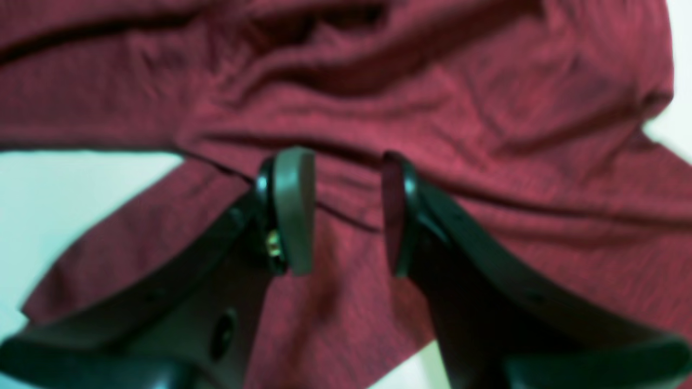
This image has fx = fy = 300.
**What is the Euclidean distance between the spot at pixel (240, 321) and the spot at pixel (540, 97) (cm)? A rough figure will do. Say it as you would aloud.**
Eighteen centimetres.

**What distance separates the spot at pixel (88, 119) from the camera (cm)? A rough figure will do. Say it as you would aloud.**
Eighteen centimetres.

**Report the depth value at the spot at pixel (540, 97). Answer in cm. A rough figure will do. Say it as you would aloud.**
Sixteen centimetres.

**Please determine whether the spot at pixel (164, 274) is closer to the camera than the spot at pixel (657, 221). Write 1 for yes and 0 for no.**
1

**Could you figure out which of the spot at pixel (683, 192) and the spot at pixel (30, 44) is farther away?**
The spot at pixel (30, 44).

**Tell me how far into the scene the spot at pixel (240, 321) sits, measured from the camera. Answer in cm. A rough figure will do. Say it as you would aloud.**
Eight centimetres.

